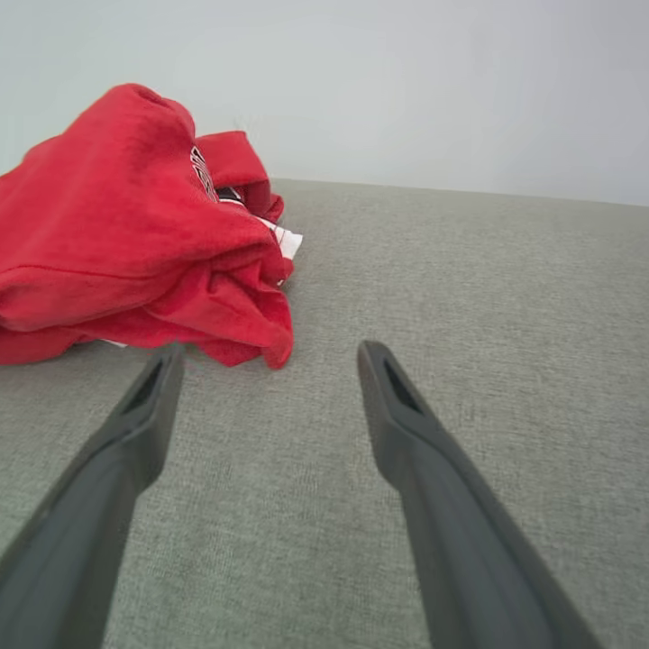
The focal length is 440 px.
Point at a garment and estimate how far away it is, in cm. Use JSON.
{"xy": [92, 234], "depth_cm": 17.2}
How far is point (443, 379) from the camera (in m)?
0.209
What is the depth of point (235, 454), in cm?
19.2
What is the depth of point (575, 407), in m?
0.192
